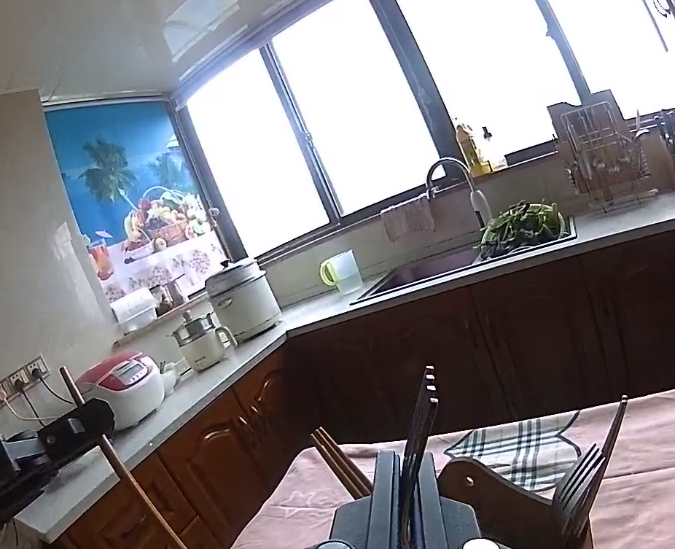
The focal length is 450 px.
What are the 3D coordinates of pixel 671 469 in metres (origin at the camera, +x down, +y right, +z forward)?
(0.184, 0.330, 0.323)

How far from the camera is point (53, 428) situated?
0.582 ft

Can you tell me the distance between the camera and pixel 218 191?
2.578m

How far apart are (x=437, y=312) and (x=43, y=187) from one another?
64.51 inches

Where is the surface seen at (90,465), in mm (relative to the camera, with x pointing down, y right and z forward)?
(509, -739, 1075)

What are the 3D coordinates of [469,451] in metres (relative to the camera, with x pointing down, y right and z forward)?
(0.231, 0.171, 0.538)

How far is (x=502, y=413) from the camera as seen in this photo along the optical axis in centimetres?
139.0

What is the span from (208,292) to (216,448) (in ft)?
2.466

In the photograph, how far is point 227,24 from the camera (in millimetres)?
2040

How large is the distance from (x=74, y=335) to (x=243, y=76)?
1.617 meters

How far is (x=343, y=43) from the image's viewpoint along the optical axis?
2050 millimetres

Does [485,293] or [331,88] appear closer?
[485,293]

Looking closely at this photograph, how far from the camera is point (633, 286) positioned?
107.2 cm

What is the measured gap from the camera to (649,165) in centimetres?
127.0

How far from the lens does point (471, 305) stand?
132.5 cm

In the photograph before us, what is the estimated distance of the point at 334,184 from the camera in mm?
2286

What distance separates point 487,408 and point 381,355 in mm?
408

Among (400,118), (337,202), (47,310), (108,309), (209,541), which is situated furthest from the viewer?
(337,202)

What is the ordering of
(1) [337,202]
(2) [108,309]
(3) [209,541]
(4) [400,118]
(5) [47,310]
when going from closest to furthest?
(3) [209,541], (5) [47,310], (2) [108,309], (4) [400,118], (1) [337,202]

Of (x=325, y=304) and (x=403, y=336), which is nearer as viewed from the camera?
(x=403, y=336)

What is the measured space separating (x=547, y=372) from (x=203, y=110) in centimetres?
232.6

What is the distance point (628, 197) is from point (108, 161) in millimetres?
2290

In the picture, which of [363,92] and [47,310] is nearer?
[47,310]
